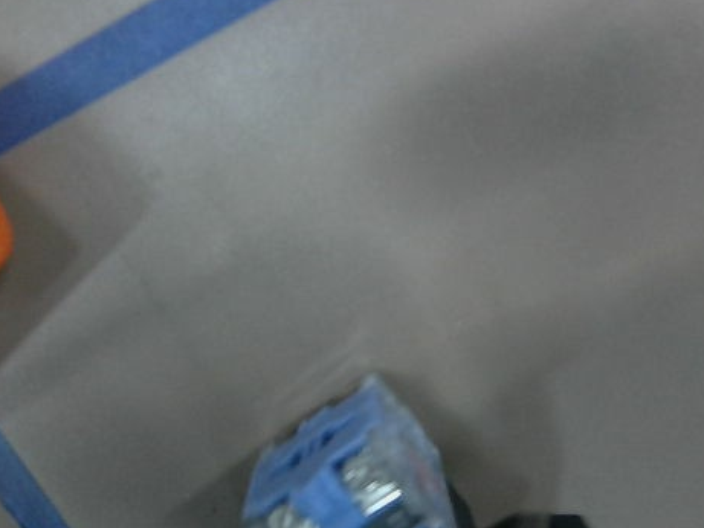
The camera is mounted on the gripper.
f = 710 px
- Range to the point at <235, 524> (mm)?
- Roughly 156 millimeters
- What's the depth of the point at <213, 103> in this frame (mm)?
- Roughly 135 millimeters
- What's the depth to the point at <532, 290> (mm)?
- Roughly 143 millimeters
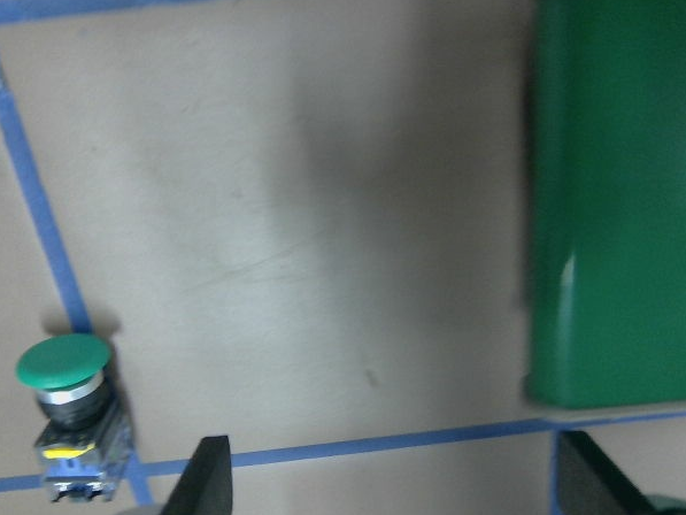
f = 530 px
- Range to the point at <288, 20> (mm)?
- Roughly 215 millimeters
- What's the depth of the point at <220, 230> in this frame (mm)?
- Roughly 249 millimeters
- What's the depth to the point at <259, 177> (mm)?
- Roughly 240 millimeters
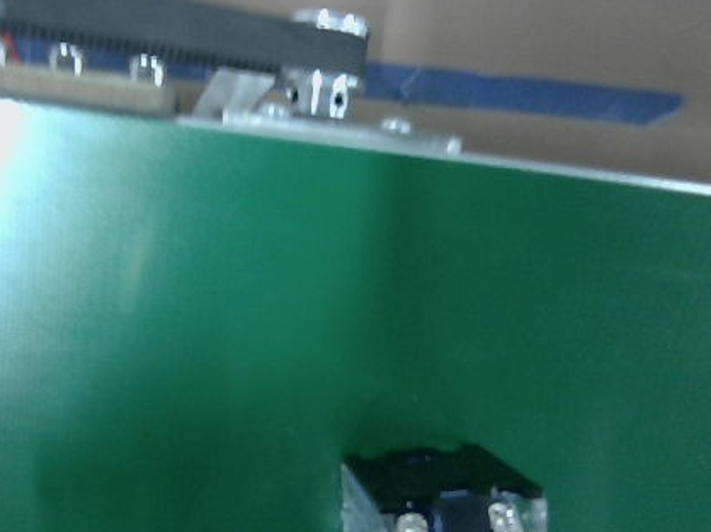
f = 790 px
- Range to the point at <691, 512> (mm)?
- Roughly 175 millimeters
- What's the depth of the point at <152, 305> in this frame (mm)?
- Roughly 145 millimeters
- What's the depth to the point at <60, 350> (mm)?
- Roughly 143 millimeters
